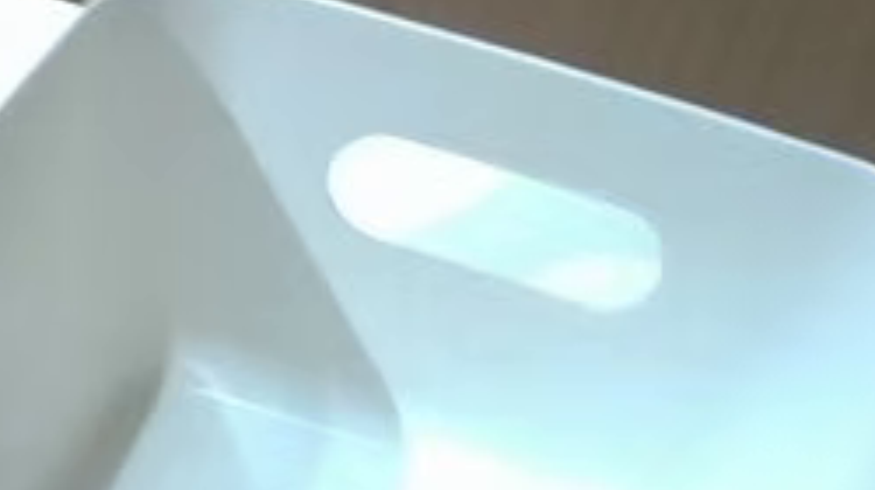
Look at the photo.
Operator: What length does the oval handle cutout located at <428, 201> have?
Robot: ~0.079 m
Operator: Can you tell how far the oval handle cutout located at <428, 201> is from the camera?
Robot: ~0.320 m
